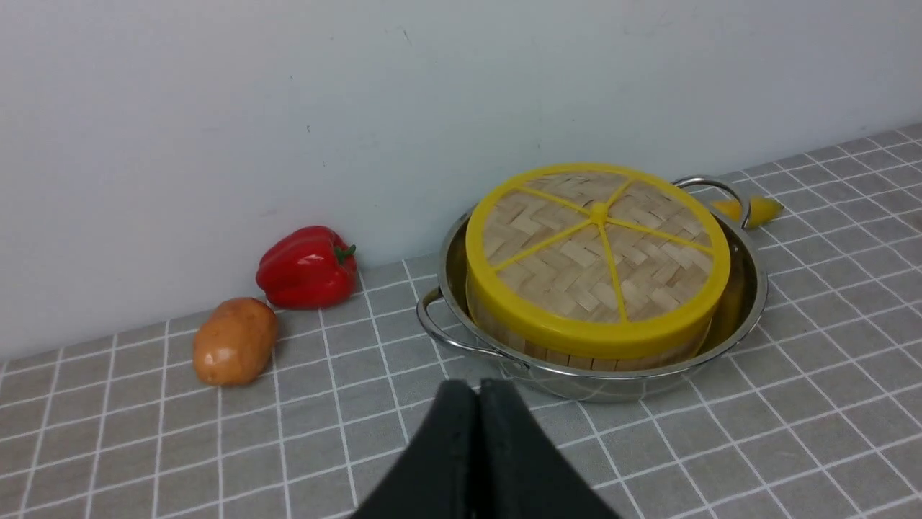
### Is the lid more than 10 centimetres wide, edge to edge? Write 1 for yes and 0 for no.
1

